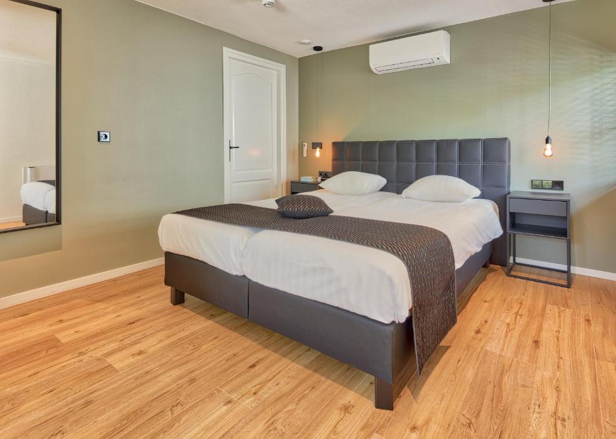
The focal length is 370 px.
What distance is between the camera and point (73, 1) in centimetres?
283

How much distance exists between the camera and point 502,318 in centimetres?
246

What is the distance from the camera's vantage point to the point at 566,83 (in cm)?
320

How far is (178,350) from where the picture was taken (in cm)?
208

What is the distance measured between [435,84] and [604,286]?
95.4 inches

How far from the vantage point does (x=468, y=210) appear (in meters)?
2.85

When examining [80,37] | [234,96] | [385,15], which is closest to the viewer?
[80,37]

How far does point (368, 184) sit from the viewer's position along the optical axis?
3.83 metres

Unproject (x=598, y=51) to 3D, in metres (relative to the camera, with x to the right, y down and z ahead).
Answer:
(2.42, -1.39, 3.04)

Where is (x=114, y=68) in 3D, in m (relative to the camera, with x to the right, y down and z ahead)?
(-1.65, -1.29, 3.12)

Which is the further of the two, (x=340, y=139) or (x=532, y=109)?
(x=340, y=139)

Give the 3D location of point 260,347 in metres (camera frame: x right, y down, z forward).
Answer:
(-0.28, 0.74, 2.11)

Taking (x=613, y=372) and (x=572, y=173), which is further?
(x=572, y=173)

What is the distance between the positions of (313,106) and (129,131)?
8.12 ft

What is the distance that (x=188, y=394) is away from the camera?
5.57 ft

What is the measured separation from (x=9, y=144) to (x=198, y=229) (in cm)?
150

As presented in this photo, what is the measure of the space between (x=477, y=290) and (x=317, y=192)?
1866 mm

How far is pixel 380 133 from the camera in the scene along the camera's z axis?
14.2ft

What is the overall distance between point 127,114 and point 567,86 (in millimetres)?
3871

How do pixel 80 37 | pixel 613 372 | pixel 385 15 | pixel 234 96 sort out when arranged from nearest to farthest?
1. pixel 613 372
2. pixel 80 37
3. pixel 385 15
4. pixel 234 96

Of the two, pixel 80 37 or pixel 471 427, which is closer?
pixel 471 427

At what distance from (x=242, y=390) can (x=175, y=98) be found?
293cm

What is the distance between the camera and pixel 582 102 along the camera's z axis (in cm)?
314
